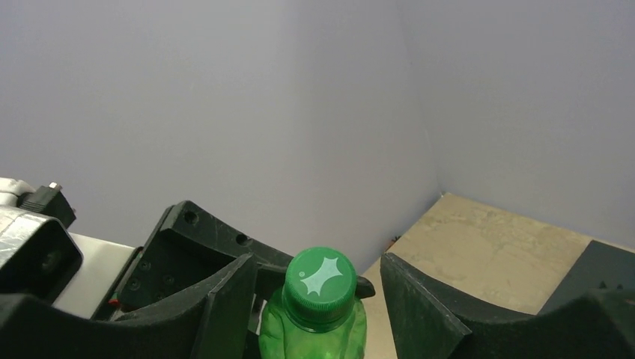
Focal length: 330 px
width of the green cap in scene	3 cm
camera depth of the green bottle	13 cm
